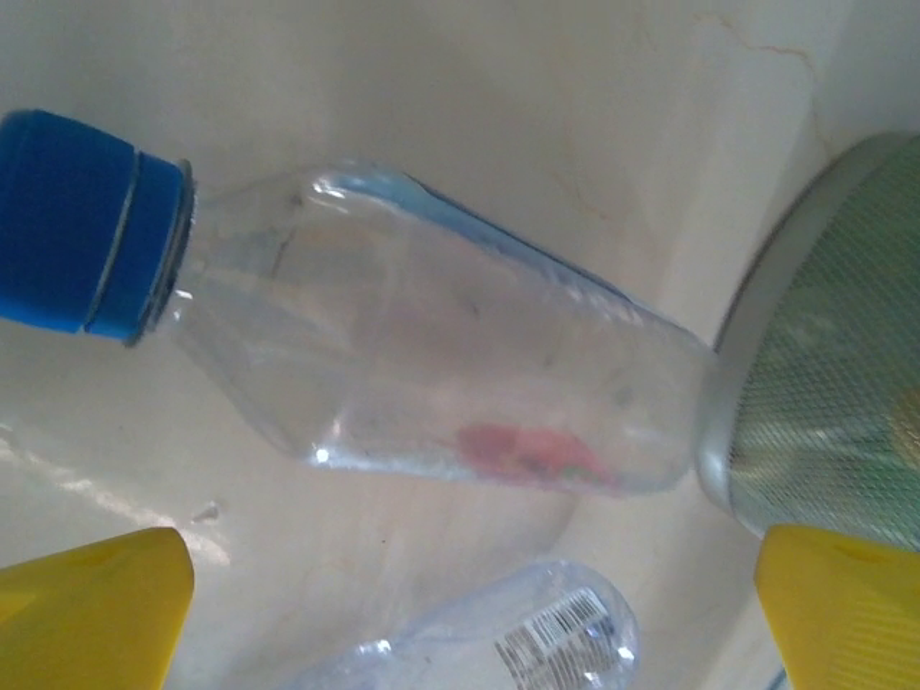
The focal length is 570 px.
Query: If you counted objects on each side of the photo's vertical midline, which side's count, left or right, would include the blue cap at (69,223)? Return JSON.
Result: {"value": "left"}
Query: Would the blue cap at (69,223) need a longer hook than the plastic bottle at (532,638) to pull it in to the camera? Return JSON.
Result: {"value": "no"}
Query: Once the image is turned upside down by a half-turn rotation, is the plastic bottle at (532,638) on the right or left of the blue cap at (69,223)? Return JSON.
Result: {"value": "left"}
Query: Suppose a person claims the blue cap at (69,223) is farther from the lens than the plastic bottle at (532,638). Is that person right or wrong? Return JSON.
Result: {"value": "wrong"}
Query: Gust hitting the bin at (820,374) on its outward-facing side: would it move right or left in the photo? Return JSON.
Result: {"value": "left"}
